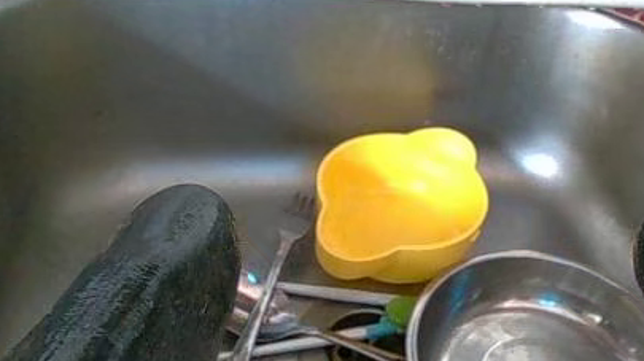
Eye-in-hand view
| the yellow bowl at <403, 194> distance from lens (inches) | 16.5 |
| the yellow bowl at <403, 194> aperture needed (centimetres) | 10.2 |
